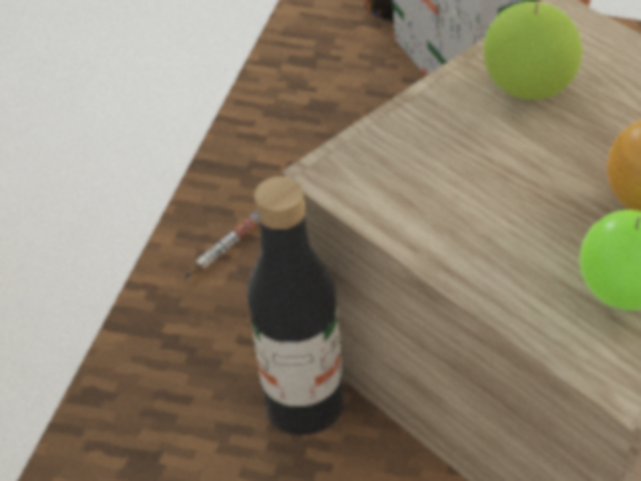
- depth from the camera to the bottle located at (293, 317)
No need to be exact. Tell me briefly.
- 78 cm from the camera.
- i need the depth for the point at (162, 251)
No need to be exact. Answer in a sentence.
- I'd say 102 cm.
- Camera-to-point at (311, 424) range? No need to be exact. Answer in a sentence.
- It's about 87 cm away.
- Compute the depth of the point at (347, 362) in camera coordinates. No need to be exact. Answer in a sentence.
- That's 89 cm.
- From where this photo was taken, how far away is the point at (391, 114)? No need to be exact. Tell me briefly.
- Maybe 84 cm.
